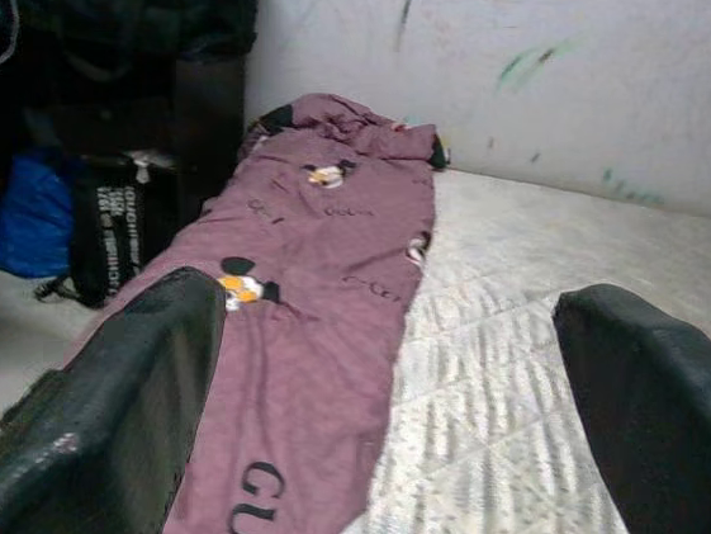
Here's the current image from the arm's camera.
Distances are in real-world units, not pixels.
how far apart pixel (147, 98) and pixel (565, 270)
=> Around 894 mm.
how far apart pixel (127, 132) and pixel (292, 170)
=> Around 362 mm.
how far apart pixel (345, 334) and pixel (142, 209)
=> Around 757 mm.
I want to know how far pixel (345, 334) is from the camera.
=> Around 680 mm.
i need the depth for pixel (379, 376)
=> Around 630 mm.
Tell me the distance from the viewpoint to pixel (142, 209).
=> Around 1211 mm.
